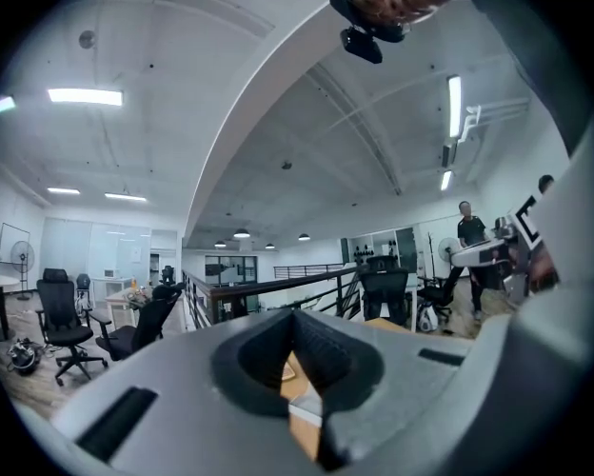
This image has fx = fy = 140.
- Camera distance of the spot at pixel (373, 190) in feet?
= 16.4
- Give me the depth of the spot at pixel (415, 182). Report lengths in feet.
= 13.7
- Seen from the camera, which is farther off, the spot at pixel (408, 257) or the spot at pixel (378, 288)?
= spot at pixel (408, 257)
- Which one's nearer, the spot at pixel (359, 200) or the spot at pixel (253, 163)?
= spot at pixel (253, 163)
- Given 8.5 feet, is the spot at pixel (405, 231) nearer the camera than that?
= no
